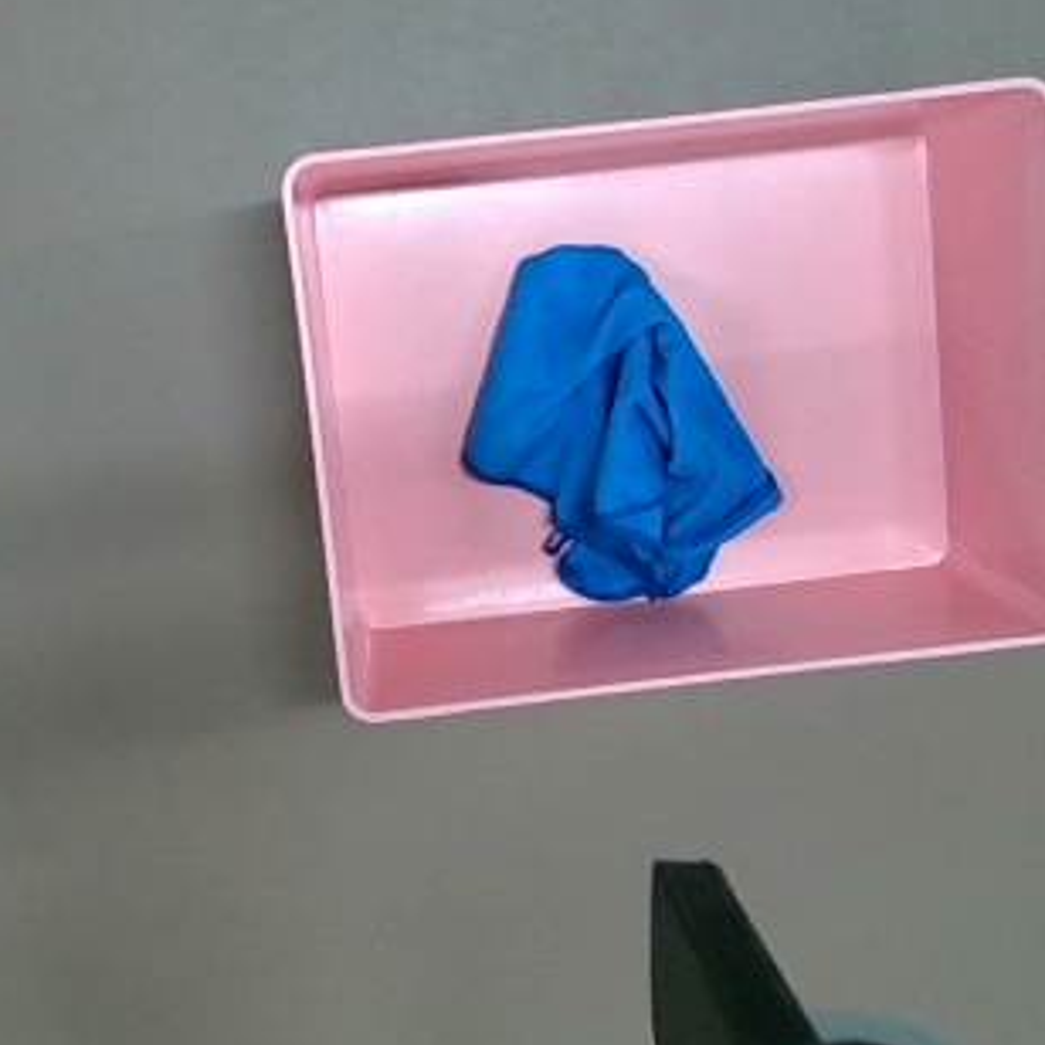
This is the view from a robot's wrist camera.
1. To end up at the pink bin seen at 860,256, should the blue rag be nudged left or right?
right
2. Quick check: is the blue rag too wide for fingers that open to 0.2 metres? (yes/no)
No.
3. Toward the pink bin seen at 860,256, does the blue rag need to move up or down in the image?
up
